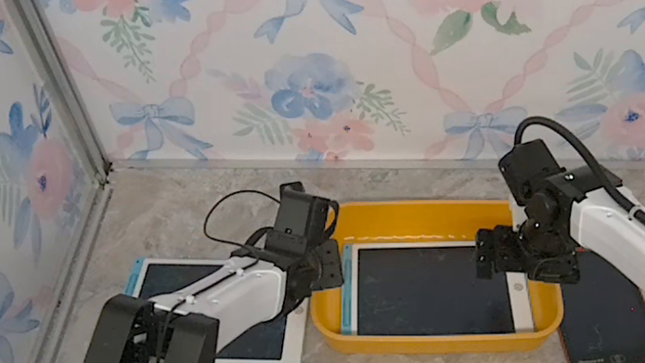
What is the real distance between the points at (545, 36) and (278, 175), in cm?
50.1
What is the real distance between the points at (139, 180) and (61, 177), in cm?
12.4
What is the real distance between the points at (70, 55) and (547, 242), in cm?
79.2
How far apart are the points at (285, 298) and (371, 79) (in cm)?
52.1
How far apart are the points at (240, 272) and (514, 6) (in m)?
0.616
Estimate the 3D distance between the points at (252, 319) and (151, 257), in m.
0.498
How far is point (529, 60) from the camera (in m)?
1.107
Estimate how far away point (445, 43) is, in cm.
108.2
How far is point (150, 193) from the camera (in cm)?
119.5
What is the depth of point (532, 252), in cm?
86.0
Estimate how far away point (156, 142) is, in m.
1.235
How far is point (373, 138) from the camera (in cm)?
122.8
